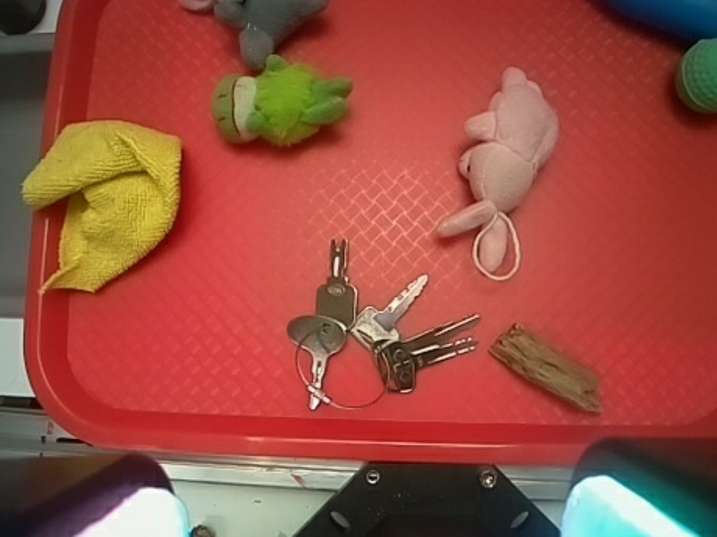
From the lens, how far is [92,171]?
0.27 m

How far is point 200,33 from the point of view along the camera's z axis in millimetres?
319

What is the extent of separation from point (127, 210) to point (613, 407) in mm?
290

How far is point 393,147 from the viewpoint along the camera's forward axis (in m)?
0.30

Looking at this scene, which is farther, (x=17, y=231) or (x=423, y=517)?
(x=17, y=231)

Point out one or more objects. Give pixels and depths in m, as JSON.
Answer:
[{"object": "grey plush toy", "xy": [262, 2], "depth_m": 0.292}, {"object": "pink plush animal", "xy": [508, 154], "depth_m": 0.264}, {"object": "crumpled yellow cloth", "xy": [109, 200], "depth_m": 0.280}, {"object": "red tray", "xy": [116, 403], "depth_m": 0.290}, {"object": "green ball", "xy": [716, 73], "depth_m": 0.272}, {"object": "green plush toy", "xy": [278, 100], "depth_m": 0.278}]

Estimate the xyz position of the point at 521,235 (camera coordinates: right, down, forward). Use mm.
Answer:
(92, -19, 293)

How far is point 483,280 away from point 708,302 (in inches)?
5.12

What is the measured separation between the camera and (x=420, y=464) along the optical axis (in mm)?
267

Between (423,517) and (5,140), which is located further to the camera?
(5,140)

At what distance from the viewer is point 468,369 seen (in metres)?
0.28

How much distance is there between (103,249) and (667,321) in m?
0.32

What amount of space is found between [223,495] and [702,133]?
13.80 inches

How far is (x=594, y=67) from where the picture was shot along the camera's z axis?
0.30m

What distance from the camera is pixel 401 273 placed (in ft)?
0.96

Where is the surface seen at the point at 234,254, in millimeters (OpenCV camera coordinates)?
(-72, -8, 299)

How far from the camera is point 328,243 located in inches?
11.70
